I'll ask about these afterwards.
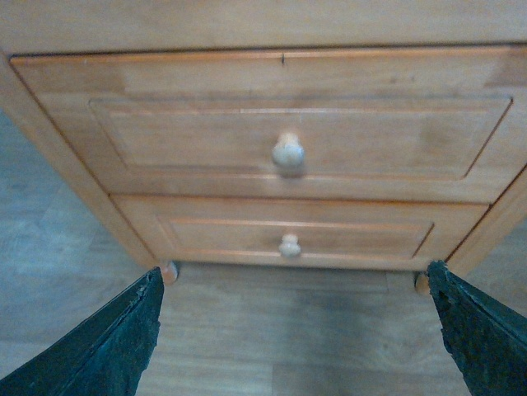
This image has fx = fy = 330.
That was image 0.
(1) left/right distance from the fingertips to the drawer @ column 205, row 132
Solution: Left 0.052 m.
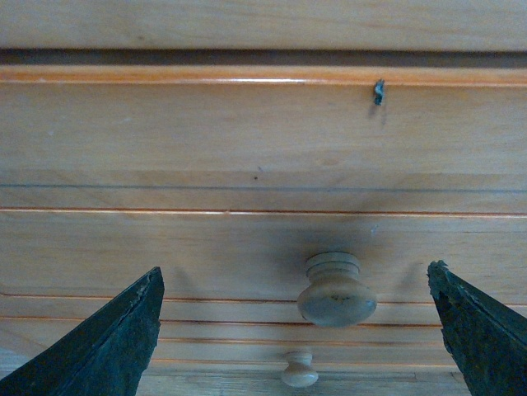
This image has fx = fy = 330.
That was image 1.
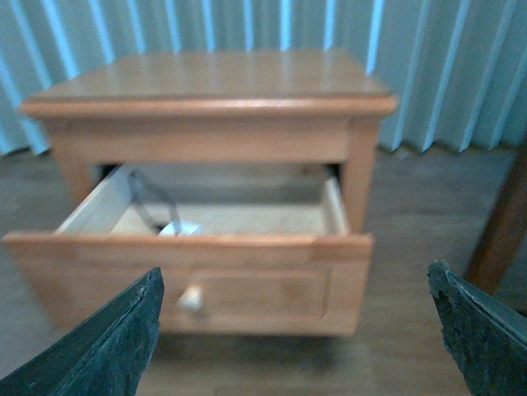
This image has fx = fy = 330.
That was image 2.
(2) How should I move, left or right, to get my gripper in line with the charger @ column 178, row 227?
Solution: Left.
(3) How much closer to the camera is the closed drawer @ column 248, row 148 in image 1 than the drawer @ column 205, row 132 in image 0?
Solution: 0.179 m.
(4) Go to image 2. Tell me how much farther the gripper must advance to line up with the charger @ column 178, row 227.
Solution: About 0.323 m.
